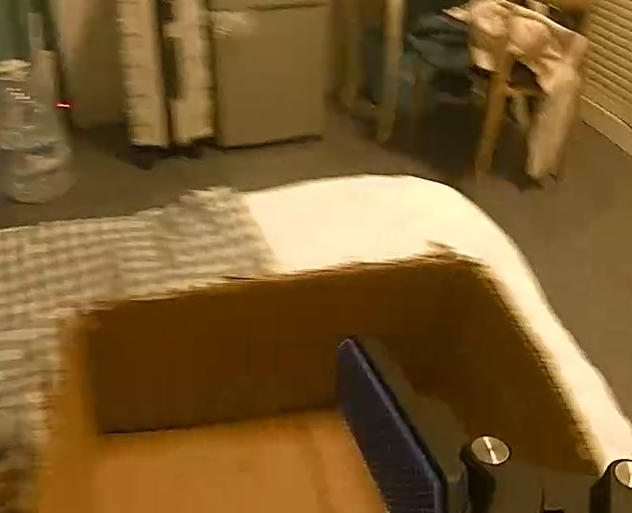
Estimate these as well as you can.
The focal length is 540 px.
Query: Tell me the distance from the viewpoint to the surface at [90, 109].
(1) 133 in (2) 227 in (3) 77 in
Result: 3
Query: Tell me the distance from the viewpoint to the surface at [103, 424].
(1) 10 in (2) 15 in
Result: 2
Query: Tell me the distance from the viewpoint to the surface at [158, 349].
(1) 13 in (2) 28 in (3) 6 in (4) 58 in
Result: 1
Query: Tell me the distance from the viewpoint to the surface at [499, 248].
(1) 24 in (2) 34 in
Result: 1
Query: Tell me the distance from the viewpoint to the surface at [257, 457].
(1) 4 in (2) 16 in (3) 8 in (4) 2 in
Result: 2
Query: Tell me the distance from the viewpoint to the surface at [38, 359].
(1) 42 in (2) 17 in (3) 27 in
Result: 2
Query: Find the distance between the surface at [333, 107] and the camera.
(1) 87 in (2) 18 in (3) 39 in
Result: 1
